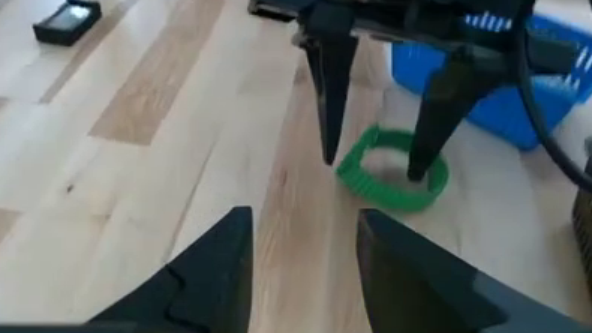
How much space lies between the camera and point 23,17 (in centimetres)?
44.0

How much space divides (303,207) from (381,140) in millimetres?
75

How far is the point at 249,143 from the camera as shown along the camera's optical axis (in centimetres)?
34.6

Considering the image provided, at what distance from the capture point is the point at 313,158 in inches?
13.48

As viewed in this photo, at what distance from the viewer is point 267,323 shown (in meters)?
0.25

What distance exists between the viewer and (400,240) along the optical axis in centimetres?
8.9

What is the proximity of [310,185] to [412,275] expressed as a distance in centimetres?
24.6

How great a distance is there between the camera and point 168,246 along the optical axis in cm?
27.5

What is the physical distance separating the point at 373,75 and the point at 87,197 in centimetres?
25.7

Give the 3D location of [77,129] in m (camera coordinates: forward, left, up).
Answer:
(0.336, 0.156, 0.026)

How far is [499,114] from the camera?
375 mm

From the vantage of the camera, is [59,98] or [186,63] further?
[186,63]

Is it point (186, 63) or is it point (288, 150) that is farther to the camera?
point (186, 63)

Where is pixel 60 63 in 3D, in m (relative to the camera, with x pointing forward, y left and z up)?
(0.392, 0.198, 0.086)

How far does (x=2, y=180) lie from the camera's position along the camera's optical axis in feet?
0.97

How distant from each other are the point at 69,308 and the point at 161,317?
21.2cm

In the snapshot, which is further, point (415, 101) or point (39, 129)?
point (415, 101)

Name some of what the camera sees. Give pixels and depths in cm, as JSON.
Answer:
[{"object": "green tape roll", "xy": [393, 165], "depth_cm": 34.5}]
